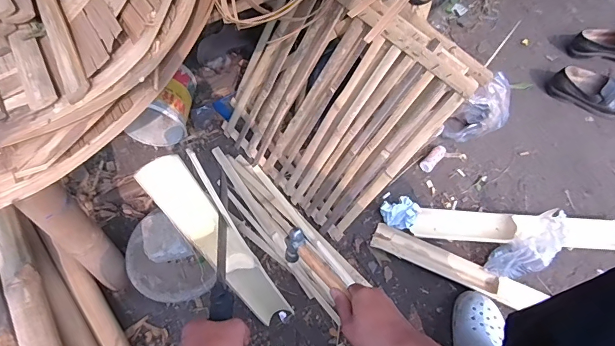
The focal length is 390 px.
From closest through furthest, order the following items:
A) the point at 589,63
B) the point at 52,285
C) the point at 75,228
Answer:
the point at 75,228, the point at 52,285, the point at 589,63

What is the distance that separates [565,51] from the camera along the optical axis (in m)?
1.301

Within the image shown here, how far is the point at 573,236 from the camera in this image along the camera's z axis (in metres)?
0.967

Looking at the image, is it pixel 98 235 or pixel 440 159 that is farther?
pixel 440 159

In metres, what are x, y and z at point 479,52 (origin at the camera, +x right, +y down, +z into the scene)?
(0.596, -0.420, 1.339)

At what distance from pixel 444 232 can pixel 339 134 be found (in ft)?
1.262

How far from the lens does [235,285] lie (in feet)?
2.484

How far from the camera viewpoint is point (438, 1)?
1.249 metres

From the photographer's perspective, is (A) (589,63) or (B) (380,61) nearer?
(B) (380,61)

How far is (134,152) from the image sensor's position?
1.111m

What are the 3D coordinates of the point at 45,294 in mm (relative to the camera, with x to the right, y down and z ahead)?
(-523, 242, 769)

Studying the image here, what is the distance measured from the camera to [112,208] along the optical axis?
1.021 metres

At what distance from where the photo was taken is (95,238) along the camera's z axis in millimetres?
767

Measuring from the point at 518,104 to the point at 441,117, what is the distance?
55.9 cm

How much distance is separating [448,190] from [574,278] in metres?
0.358

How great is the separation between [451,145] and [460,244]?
12.08 inches

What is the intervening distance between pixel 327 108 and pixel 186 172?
460 mm

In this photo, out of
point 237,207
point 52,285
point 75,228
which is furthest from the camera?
point 237,207

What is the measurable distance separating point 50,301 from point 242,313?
38.9 centimetres

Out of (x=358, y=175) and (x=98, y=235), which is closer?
(x=98, y=235)

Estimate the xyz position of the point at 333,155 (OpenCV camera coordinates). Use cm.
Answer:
(6.4, -4.3, 93.6)

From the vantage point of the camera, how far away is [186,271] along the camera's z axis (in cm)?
91.0

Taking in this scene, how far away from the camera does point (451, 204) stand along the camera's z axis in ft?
3.416
